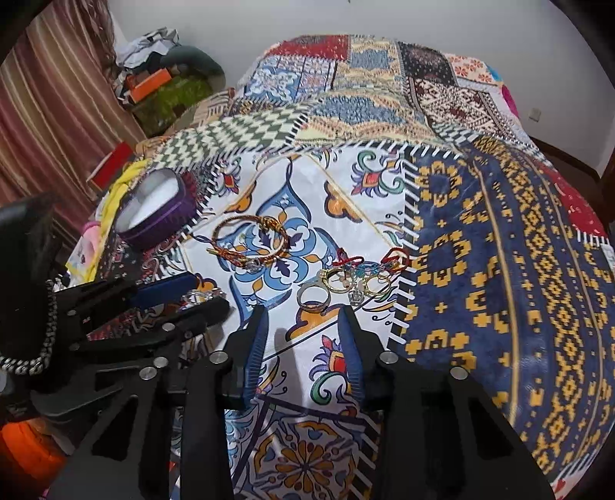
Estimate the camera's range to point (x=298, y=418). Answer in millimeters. 113 mm
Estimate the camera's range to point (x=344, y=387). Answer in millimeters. 112 mm
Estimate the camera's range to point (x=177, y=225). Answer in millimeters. 218 mm
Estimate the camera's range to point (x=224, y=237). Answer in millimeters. 200 mm
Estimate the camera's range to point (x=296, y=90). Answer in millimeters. 463 mm
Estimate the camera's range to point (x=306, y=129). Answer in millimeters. 229 mm
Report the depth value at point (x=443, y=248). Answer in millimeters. 131 mm
